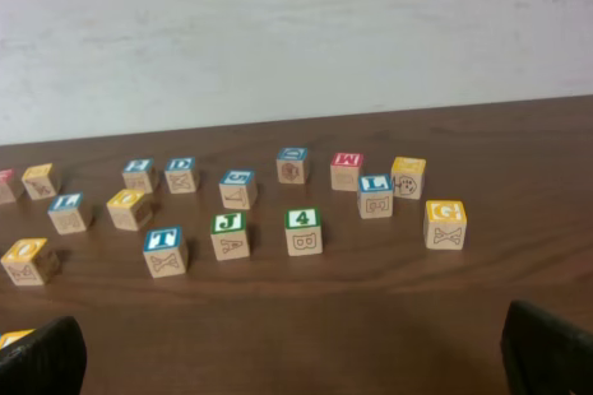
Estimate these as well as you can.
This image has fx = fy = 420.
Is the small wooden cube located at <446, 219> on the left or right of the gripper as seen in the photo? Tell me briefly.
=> Easy: right.
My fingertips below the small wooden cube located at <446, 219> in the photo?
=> Yes.
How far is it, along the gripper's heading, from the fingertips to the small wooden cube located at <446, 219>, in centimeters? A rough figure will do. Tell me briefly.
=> Roughly 23 centimeters ahead of the tips.
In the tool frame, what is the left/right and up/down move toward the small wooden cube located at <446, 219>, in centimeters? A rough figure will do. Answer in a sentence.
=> It's 13 centimeters to the right and 9 centimeters down.
